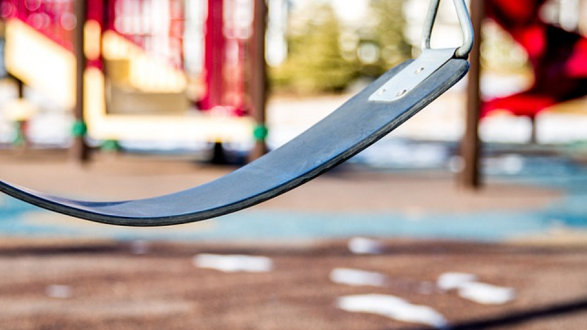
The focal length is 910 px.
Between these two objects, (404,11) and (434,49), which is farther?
(404,11)

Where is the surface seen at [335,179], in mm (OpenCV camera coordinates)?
(372, 135, 8442)

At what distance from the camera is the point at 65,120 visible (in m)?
17.4

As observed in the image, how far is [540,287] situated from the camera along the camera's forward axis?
4.35 metres

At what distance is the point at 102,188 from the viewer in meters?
7.06

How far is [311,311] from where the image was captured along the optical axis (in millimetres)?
3779

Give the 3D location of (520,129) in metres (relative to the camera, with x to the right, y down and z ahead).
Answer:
(3.97, -0.62, 16.76)

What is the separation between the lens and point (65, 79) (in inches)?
354

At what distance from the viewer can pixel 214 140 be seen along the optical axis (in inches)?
340

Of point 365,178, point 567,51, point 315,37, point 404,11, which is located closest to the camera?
point 365,178

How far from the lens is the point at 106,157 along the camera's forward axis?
9639 mm

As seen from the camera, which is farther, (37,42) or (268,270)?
(37,42)

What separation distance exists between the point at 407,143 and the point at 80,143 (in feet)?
20.0

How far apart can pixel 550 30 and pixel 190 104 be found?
4553 mm

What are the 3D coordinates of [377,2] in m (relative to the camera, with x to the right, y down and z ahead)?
(3.08, -6.09, 34.97)

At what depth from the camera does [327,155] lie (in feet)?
5.91

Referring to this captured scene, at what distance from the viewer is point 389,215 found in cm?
645

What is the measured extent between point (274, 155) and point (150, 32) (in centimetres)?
751

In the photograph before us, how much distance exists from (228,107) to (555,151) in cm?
516

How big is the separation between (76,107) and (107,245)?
130 inches

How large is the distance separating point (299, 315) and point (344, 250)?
144cm

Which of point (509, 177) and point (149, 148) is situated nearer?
point (509, 177)

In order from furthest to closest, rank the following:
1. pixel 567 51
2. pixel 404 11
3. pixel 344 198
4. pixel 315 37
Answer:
pixel 404 11 > pixel 315 37 > pixel 567 51 > pixel 344 198
